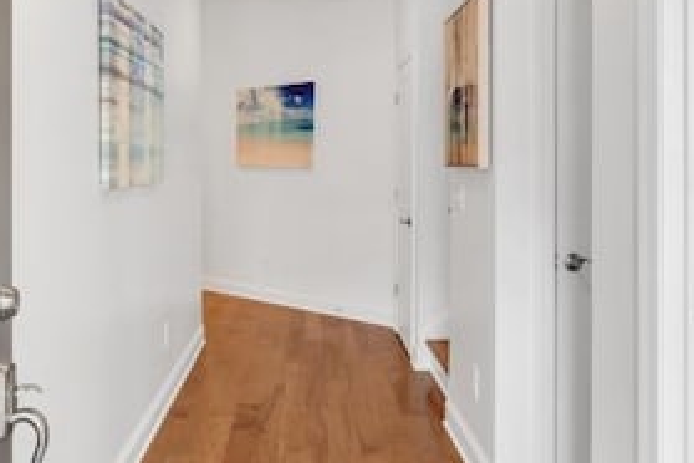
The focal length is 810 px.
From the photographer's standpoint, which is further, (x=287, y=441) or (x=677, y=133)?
(x=287, y=441)

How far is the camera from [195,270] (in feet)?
16.9

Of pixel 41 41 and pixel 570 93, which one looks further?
pixel 570 93

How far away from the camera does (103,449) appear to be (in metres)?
2.81

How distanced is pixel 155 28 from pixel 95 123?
1.20 meters

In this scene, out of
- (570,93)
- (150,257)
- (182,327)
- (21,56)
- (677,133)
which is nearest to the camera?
(677,133)

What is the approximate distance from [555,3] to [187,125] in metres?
2.56

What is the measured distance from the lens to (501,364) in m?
3.08

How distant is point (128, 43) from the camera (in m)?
3.00

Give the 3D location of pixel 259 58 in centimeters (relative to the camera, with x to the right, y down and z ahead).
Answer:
(-75, -150, 686)

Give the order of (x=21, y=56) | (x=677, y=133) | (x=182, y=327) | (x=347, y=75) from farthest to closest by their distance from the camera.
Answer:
(x=347, y=75) > (x=182, y=327) > (x=21, y=56) > (x=677, y=133)

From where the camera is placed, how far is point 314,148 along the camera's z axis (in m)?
6.72

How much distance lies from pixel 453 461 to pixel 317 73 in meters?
3.95

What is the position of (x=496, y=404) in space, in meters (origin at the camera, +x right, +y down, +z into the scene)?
(0.54, 0.62, 3.09)

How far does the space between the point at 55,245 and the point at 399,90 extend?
13.2 ft

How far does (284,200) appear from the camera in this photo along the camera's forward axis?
6.90 meters

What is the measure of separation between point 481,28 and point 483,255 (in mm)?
887

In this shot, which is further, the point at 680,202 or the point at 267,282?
the point at 267,282

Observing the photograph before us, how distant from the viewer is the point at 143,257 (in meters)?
3.51

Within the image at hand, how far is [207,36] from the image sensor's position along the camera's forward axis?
691cm

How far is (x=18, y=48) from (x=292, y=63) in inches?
195

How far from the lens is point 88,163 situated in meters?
2.58

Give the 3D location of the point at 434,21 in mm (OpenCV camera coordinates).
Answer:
(523, -1283, 4871)
